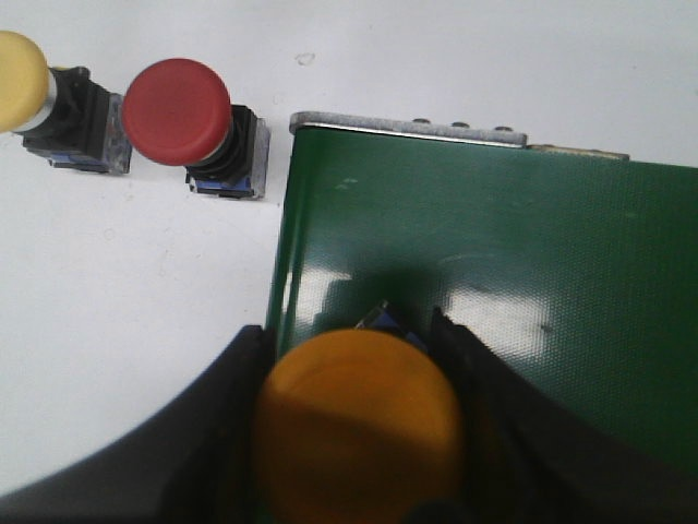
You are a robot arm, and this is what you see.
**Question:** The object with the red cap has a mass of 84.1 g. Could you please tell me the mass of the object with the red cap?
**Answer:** The object with the red cap has a mass of 84.1 g.

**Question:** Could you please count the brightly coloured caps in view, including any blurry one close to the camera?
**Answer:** Three caps.

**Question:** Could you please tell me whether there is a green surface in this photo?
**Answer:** Yes, there is.

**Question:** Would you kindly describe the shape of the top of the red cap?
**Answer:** The top of the red cap is round.

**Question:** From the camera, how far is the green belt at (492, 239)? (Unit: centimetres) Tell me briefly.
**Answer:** In this image, the depth of the green belt at (492, 239) is roughly 17.5 cm.

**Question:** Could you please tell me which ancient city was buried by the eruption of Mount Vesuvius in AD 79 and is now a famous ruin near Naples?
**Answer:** The ancient city was Pompeii.

